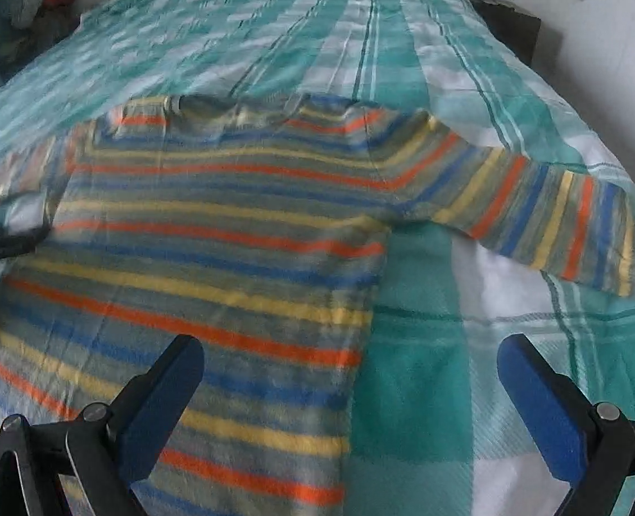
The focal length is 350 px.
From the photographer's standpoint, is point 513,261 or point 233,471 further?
point 513,261

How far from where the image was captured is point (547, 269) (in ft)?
0.69

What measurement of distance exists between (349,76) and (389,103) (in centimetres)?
10.1

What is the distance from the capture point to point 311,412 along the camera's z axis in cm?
16.4

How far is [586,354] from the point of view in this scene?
166mm

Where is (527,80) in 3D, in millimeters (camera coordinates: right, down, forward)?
(315, -268, 402)

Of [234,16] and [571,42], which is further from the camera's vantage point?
[571,42]

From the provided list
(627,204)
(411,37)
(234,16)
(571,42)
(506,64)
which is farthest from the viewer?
(571,42)

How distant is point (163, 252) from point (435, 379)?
19.4 centimetres

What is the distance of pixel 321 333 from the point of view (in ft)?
0.64

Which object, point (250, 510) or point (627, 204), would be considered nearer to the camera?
point (250, 510)

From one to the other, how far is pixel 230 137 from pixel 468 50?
0.47 metres

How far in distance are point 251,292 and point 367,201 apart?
114mm

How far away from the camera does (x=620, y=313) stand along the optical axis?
6.85 inches

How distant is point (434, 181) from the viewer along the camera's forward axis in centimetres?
27.3

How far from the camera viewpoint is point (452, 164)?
28.4cm

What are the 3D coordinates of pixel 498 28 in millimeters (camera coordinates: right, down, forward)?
(747, -961, 1068)

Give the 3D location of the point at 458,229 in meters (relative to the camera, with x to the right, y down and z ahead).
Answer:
(0.105, -0.021, 0.244)

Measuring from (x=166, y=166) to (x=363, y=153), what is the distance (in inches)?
7.26

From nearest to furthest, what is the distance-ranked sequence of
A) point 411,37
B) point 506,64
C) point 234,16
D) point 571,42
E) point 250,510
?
point 250,510 < point 506,64 < point 411,37 < point 234,16 < point 571,42

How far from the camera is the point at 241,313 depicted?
199 mm

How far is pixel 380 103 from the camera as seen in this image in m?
0.36

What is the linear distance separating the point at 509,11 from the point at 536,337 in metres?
1.49
